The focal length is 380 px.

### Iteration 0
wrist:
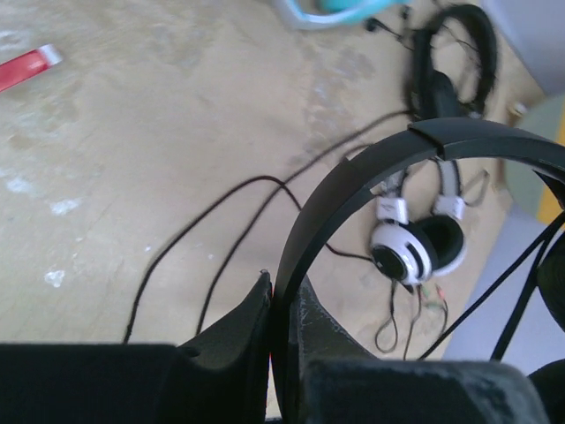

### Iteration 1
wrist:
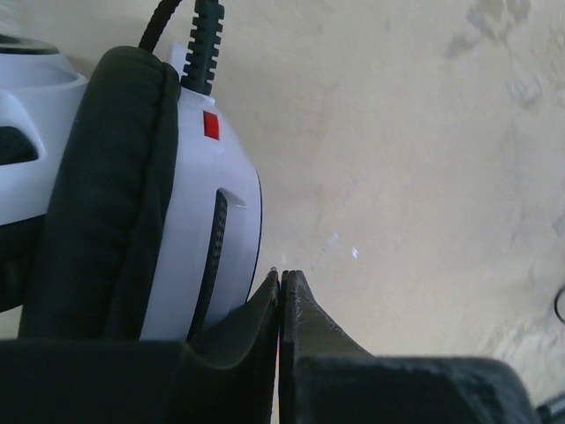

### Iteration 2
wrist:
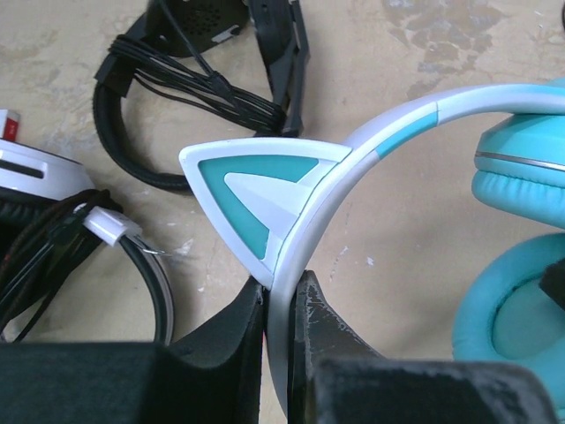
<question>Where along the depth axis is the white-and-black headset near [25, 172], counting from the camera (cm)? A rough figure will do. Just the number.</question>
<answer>25</answer>
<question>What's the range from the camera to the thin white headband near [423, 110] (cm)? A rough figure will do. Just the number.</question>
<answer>11</answer>
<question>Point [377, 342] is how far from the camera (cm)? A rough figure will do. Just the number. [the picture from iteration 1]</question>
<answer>28</answer>
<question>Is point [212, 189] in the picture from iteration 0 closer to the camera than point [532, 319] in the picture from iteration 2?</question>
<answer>no</answer>
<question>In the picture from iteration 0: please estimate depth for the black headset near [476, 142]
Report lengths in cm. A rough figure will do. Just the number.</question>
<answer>10</answer>
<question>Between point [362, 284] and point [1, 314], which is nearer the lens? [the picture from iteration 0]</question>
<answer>point [1, 314]</answer>
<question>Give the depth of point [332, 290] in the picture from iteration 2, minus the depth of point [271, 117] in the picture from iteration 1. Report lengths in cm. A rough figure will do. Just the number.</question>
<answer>10</answer>
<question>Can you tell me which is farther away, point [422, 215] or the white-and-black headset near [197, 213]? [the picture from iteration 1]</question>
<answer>point [422, 215]</answer>
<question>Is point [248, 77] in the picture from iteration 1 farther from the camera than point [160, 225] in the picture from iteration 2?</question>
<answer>no</answer>
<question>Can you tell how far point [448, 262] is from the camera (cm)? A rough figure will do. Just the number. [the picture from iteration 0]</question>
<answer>54</answer>
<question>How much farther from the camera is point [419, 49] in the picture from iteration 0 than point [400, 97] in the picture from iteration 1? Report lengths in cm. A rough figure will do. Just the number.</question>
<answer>25</answer>
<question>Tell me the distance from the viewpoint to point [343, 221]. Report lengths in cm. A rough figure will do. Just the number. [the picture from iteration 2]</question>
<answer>30</answer>
